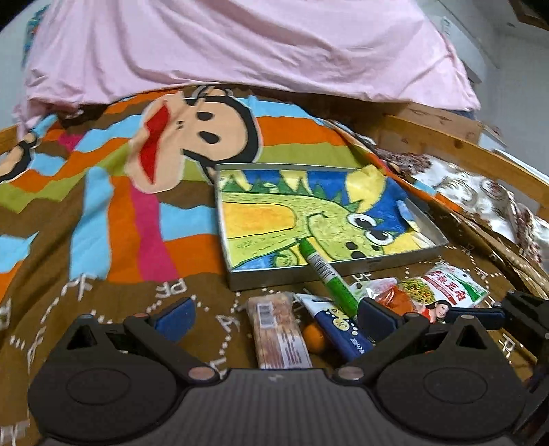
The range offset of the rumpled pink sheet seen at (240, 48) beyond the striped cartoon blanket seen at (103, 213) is 29 centimeters.
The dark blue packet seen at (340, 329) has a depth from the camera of 21 centimeters.
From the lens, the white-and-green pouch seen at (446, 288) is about 26 centimeters away.
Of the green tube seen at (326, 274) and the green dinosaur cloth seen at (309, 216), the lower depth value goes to the green tube.
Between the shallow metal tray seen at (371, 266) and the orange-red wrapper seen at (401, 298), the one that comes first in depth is the orange-red wrapper.
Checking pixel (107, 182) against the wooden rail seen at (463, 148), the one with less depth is pixel (107, 182).
